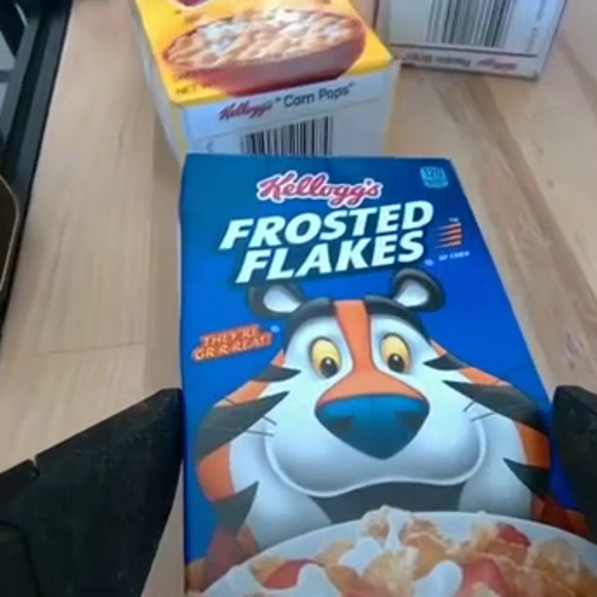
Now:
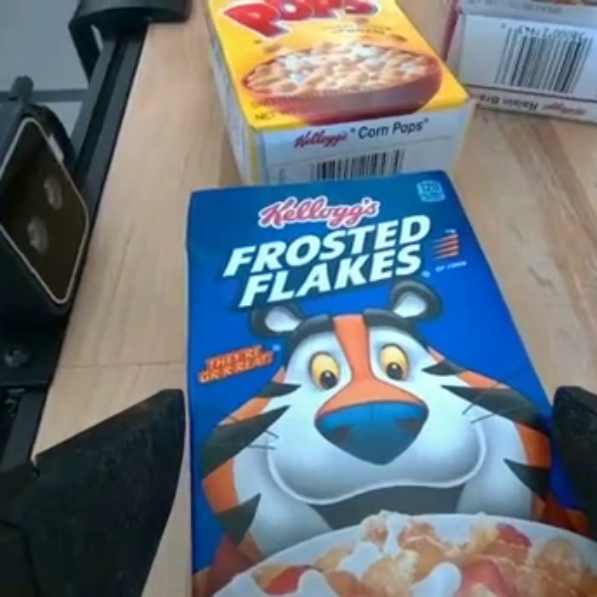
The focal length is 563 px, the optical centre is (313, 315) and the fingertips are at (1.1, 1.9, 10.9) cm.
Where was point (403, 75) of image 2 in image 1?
[326, 39]
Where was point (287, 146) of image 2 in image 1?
[211, 119]
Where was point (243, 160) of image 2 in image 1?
[172, 136]
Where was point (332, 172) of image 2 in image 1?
[262, 143]
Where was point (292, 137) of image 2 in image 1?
[216, 110]
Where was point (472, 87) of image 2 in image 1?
[405, 47]
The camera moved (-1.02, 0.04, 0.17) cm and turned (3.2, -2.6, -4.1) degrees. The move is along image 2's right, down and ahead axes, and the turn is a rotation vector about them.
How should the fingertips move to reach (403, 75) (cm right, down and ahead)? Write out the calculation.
Match in image 1: (326, 39)
Lens distortion: small
Without the rotation = (326, 39) rotated by (-3.2, 2.6, 4.1) degrees = (369, 79)
Shift in x = 369 - 403 = -34 px
Pixels from centre = 369 - 313 = 56 px
Depth = (focal length × move right - pixels from centre × move ahead) / shift = (563 × (-1.02) - 56 × 0.17) / (-34) = (-574.26 - 9.52) / (-34) = -583.78 / (-34) = 17.2 cm
Right of the camera = (x - centre x) × depth / focal length = (403 - 313) × 17.2 / 563 = 2.7 cm
Down from the camera = (y - centre y) × depth / focal length = (75 - 315) × 17.2 / 563 = -7.3 cm
From the fingertips = (right, down, depth) - fingertips = (2.7, -7.3, 17.2) - (1.1, 1.9, 10.9) = (1.6, -9.2, 6.3) cm
Between the fingers? no
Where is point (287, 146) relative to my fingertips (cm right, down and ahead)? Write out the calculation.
Match in image 1: (211, 119)
Lens distortion: small
Without the rotation = (211, 119) rotated by (-3.2, 2.6, 4.1) degrees = (252, 149)
Shift in x = 252 - 287 = -35 px
Pixels from centre = 252 - 313 = -61 px
Depth = (focal length × move right - pixels from centre × move ahead) / shift = (563 × (-1.02) - (-61) × 0.17) / (-35) = (-574.26 - (-10.37)) / (-35) = -563.89 / (-35) = 16.1 cm
Right of the camera = (x - centre x) × depth / focal length = (287 - 313) × 16.1 / 563 = -0.7 cm
Down from the camera = (y - centre y) × depth / focal length = (146 - 315) × 16.1 / 563 = -4.8 cm
From the fingertips = (right, down, depth) - fingertips = (-0.7, -4.8, 16.1) - (1.1, 1.9, 10.9) = (-1.8, -6.7, 5.2) cm
Between the fingers? no
